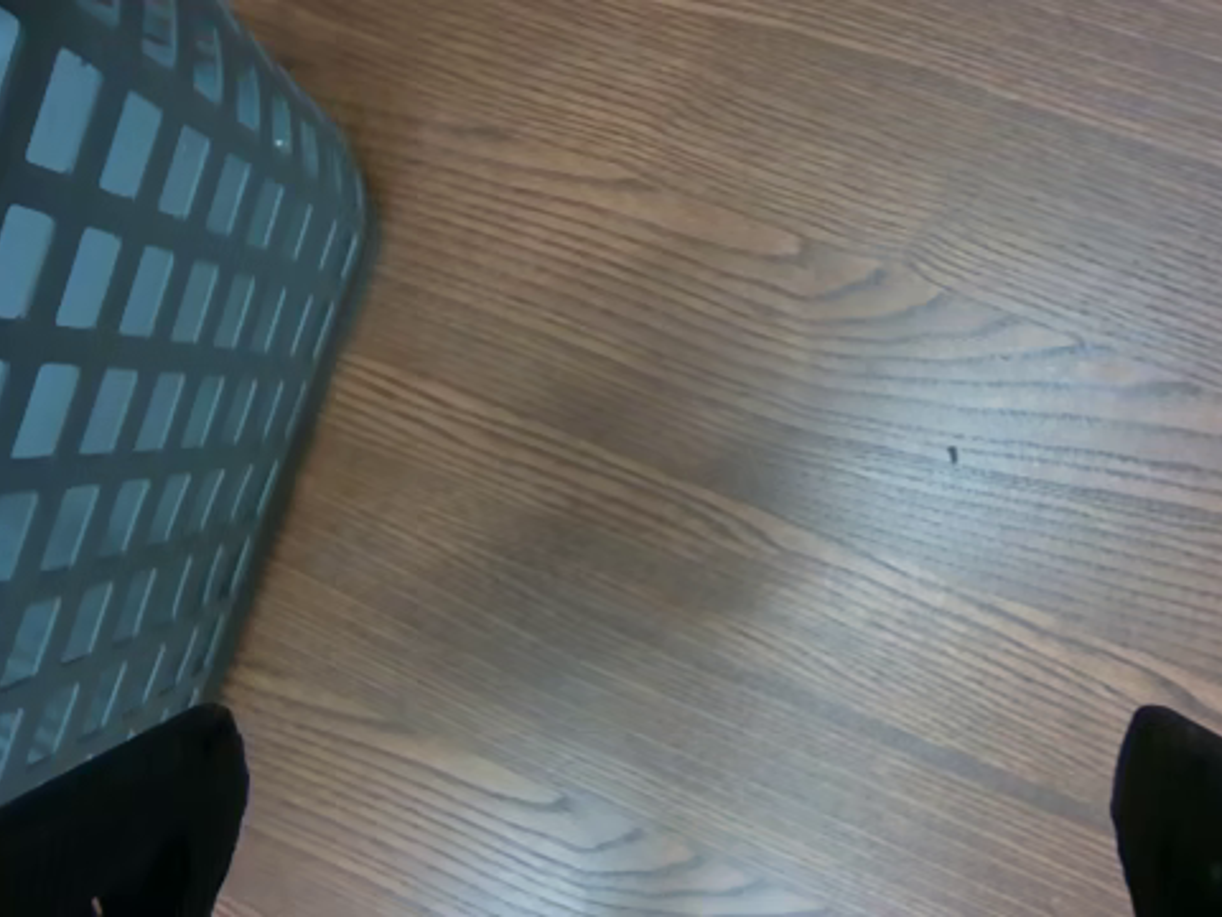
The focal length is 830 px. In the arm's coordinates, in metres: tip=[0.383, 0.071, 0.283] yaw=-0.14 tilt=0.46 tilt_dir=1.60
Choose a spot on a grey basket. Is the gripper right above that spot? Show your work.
Grey basket: at (110, 225)
Going straight down, the gripper lands at: (716, 530)
Gap right in the image ≈ -0.158 m
Gap up in the image ≈ 0.095 m
Image right, in the arm's axes = (cos(yaw), sin(yaw)) = (cos(-0.14), sin(-0.14)) = (0.990, -0.140)
Image up, in the arm's axes = (-sin(yaw), cos(yaw)) = (0.140, 0.990)
Move = gap right × image right + gap up × image up = -0.158 × (0.990, -0.140) + 0.095 × (0.140, 0.990) = (-0.143, 0.116) m
Target = tip + move = (0.383, 0.071) + (-0.143, 0.116) = (0.240, 0.187) m
Length of the move = √((-0.143)² + 0.116²) = 0.184 m
Lined up (within 0.02 m)? 0.184 ≥ 0.02, so no
